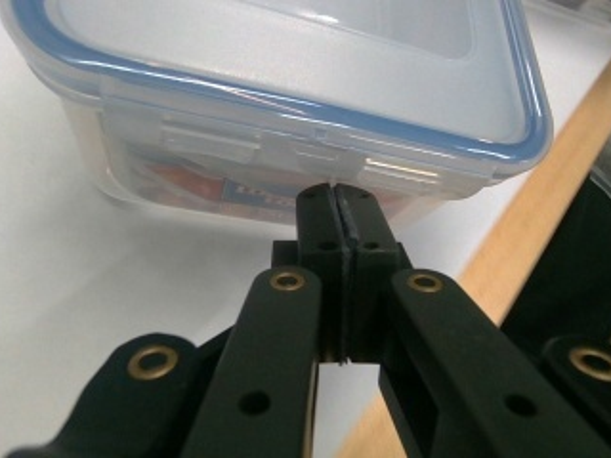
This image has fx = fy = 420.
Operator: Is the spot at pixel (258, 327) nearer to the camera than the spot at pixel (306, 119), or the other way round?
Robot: The spot at pixel (258, 327)
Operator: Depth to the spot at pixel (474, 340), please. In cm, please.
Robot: 6.2 cm
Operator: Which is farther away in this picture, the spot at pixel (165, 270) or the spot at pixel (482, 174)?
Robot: The spot at pixel (165, 270)
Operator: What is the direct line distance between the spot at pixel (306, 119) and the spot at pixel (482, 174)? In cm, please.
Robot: 4.5 cm
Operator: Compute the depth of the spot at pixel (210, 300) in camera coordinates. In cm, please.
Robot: 12.9 cm
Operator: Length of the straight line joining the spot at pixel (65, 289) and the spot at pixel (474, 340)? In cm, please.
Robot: 10.7 cm
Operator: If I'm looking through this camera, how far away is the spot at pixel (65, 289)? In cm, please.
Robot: 11.6 cm
